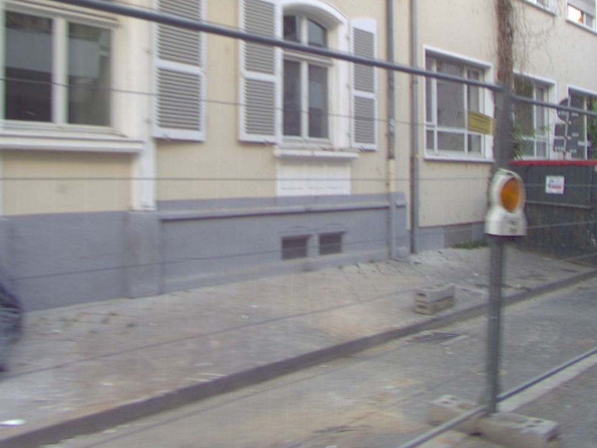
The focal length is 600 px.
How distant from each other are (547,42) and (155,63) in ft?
40.6

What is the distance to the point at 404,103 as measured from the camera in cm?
1104

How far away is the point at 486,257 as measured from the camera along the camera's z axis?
11.4 meters

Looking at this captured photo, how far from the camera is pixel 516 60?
1433 centimetres

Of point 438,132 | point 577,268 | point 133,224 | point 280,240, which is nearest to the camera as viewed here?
point 133,224

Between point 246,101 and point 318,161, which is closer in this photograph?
point 246,101

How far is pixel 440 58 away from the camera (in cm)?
1287

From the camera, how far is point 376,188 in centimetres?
1050

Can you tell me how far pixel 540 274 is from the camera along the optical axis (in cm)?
986

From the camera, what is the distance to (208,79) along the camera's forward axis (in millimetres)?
7696

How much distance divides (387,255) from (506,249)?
339 cm

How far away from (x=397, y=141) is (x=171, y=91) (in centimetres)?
496

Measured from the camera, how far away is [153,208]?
23.4ft

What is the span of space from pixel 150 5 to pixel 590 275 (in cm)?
1020

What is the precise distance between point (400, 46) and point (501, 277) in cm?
429

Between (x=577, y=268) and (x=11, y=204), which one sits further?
(x=577, y=268)

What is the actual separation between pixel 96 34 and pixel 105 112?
1016 millimetres

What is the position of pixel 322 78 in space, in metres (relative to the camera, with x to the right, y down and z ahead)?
(0.40, -2.36, 10.02)

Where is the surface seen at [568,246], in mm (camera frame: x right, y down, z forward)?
(4918, 361, 11620)

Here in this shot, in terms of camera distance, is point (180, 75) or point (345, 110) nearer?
point (180, 75)

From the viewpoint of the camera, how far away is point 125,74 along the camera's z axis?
22.7 feet

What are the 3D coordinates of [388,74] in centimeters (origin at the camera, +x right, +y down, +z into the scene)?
(157, -254, 1064)

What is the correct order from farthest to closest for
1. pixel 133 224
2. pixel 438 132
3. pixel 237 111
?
1. pixel 438 132
2. pixel 237 111
3. pixel 133 224
